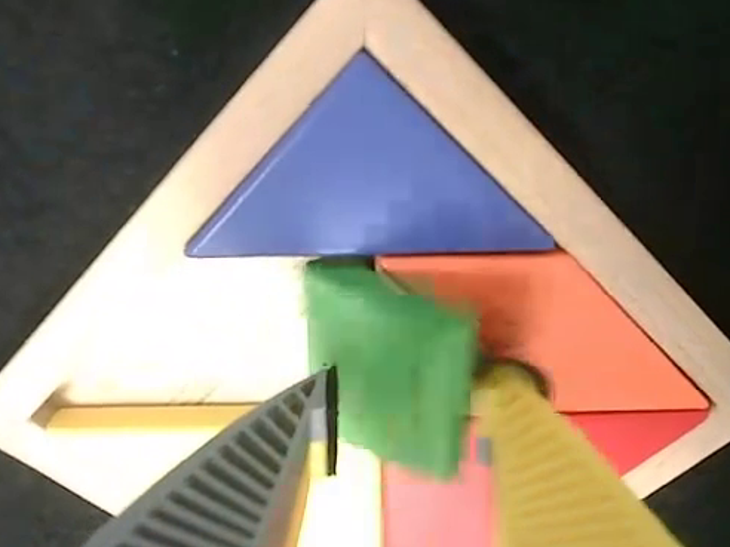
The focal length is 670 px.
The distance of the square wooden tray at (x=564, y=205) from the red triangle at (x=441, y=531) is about 3 inches.
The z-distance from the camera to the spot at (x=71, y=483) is 6 inches.
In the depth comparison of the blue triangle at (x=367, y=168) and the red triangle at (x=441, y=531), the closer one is the blue triangle.
